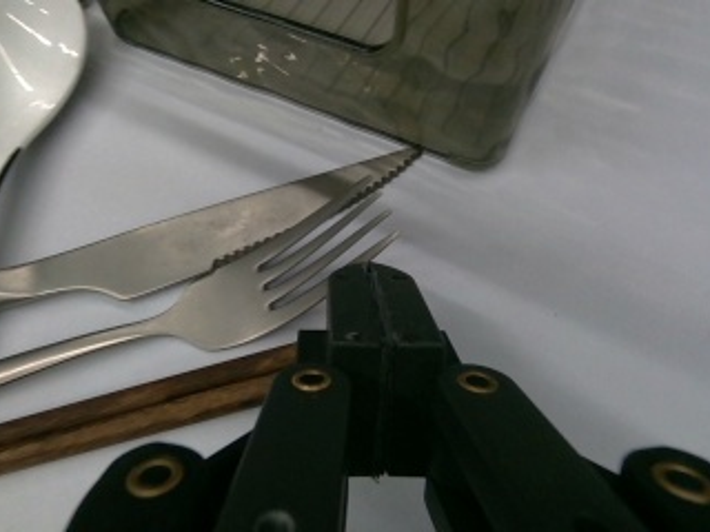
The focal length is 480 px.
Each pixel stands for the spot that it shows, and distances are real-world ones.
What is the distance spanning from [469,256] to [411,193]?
0.025 m

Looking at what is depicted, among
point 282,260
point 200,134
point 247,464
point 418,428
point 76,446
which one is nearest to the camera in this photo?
point 247,464

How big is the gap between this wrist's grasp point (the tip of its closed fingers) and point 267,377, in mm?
29

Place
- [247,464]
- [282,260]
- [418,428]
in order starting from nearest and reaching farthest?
1. [247,464]
2. [418,428]
3. [282,260]

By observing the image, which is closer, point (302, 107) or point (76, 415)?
point (76, 415)

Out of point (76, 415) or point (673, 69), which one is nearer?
point (76, 415)

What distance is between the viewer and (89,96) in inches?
6.30

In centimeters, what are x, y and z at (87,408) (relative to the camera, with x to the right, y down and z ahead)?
(-6.4, 3.4, 11.0)

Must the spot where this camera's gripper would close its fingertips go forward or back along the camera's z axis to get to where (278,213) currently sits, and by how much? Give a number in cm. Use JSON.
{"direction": "forward", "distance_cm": 2.4}

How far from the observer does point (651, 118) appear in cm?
15.6

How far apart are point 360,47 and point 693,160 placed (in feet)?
0.339

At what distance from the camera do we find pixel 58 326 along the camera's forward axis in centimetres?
12.2

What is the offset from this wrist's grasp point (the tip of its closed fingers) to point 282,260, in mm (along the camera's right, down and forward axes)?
(-20, -8, 18)

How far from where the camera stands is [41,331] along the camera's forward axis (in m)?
0.122

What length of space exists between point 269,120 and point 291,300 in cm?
6.4

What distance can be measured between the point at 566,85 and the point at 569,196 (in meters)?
0.044

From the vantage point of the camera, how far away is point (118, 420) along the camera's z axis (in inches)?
4.28

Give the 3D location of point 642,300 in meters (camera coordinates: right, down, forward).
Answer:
(0.072, 0.009, 0.127)

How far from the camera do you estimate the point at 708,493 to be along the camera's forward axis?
0.179 feet

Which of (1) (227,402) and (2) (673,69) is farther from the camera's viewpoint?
(2) (673,69)

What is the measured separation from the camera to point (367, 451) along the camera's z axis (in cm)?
7.4

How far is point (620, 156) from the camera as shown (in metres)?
0.149

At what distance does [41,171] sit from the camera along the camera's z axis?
0.479ft

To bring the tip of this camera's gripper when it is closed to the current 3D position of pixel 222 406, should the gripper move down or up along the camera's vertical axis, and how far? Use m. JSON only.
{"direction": "down", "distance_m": 0.027}

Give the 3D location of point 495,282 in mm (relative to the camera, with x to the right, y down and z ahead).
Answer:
(37, 4, 130)

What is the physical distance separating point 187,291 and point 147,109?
0.071 m

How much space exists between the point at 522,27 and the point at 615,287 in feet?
0.226
